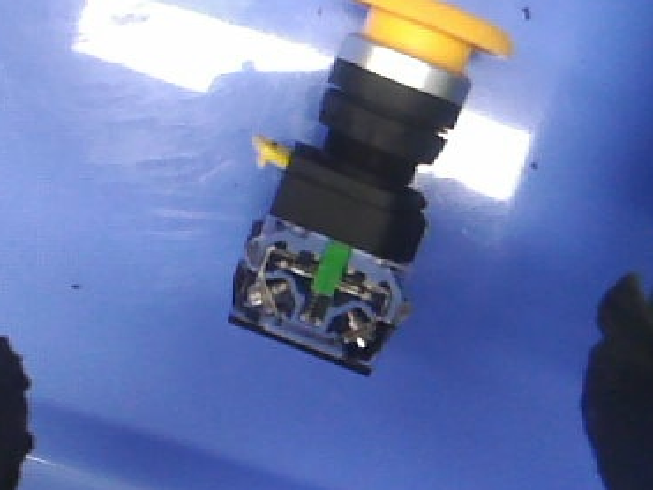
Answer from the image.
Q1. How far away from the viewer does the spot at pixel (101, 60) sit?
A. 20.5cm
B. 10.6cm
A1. A

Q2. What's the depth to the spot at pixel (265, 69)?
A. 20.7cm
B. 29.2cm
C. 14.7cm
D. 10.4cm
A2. A

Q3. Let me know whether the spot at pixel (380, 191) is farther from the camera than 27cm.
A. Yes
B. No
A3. B

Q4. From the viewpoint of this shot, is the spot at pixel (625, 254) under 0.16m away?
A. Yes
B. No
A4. B

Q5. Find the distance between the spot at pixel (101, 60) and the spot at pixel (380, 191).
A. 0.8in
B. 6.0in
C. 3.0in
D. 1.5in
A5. C

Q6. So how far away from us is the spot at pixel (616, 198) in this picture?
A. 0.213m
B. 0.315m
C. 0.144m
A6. A

